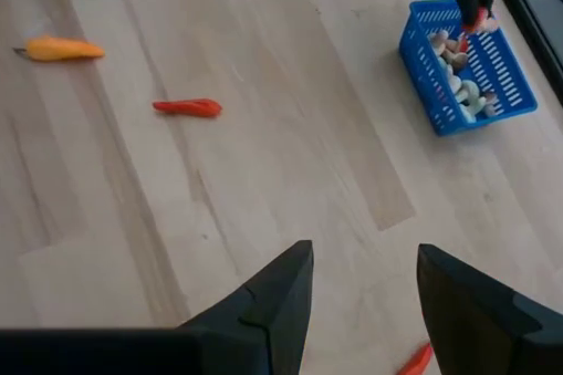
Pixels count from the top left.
- How far in the gripper's pointing direction does the red pepper at x=201, y=107 lie beyond the fingertips? Answer in centimeters. Round it. Digits only.
= 24
- In gripper-forward terms, how far away is the orange pepper at x=47, y=48 from the tips? Answer in centimeters. Round it. Digits only.
= 22
- How much should the hand move in the plane perpendicular to the gripper's axis to point right at the orange pepper at x=47, y=48? Answer in centimeters. Round it. Digits only. Count right and up as positive.
= -25, 7
- How far do I shift left or right to line up with the red pepper at x=201, y=107? Answer in centimeters. Round it. Digits only. Positive means right.
= -13
